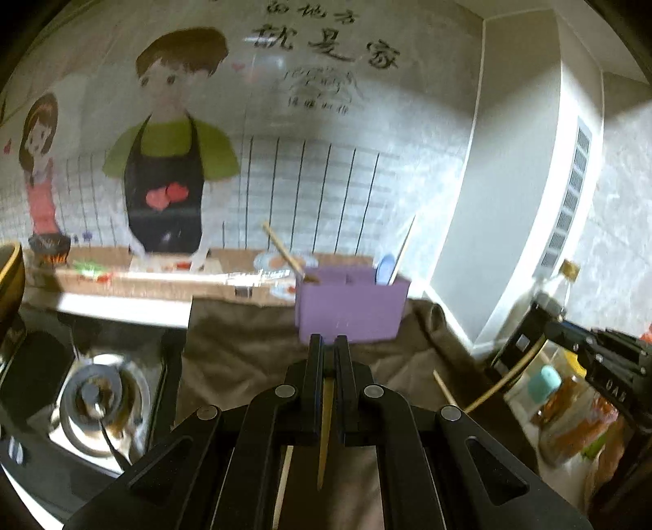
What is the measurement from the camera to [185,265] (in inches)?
16.58

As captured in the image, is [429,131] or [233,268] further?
[233,268]

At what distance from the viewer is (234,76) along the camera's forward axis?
0.268 meters

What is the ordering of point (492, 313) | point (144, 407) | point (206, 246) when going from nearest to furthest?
1. point (144, 407)
2. point (492, 313)
3. point (206, 246)

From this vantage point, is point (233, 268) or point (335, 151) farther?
point (233, 268)

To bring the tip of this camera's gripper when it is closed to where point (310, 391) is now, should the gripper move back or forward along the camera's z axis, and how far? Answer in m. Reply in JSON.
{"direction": "back", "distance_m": 0.052}

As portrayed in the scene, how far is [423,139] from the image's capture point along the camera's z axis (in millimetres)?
368

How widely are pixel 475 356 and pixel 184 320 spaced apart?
0.534 m

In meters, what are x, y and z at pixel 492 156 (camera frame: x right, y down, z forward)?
(0.287, -0.206, 0.329)

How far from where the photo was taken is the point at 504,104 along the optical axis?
27.1 cm

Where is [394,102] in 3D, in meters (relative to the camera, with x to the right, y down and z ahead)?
(0.110, -0.281, 0.328)

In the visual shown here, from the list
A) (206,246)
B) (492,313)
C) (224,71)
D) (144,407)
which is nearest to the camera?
(144,407)

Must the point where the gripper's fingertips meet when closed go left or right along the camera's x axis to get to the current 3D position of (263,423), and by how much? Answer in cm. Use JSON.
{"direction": "left", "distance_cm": 1.8}

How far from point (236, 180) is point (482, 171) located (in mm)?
427

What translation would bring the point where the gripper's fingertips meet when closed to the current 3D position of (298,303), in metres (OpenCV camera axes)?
(-0.048, 0.013, 0.290)

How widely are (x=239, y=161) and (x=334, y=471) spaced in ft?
1.480

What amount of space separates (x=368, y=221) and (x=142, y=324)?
0.465m

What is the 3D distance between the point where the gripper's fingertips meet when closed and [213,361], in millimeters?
273

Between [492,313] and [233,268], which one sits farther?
[233,268]

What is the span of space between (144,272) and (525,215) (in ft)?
2.223

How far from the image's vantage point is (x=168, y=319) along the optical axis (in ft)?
1.296

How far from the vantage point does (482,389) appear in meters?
0.313

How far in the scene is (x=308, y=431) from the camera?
6.3cm

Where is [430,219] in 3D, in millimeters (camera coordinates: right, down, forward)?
(204, -111, 457)

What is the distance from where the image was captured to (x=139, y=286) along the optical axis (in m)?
0.410

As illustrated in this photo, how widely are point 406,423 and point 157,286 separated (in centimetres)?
51.1

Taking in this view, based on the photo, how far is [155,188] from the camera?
335 mm
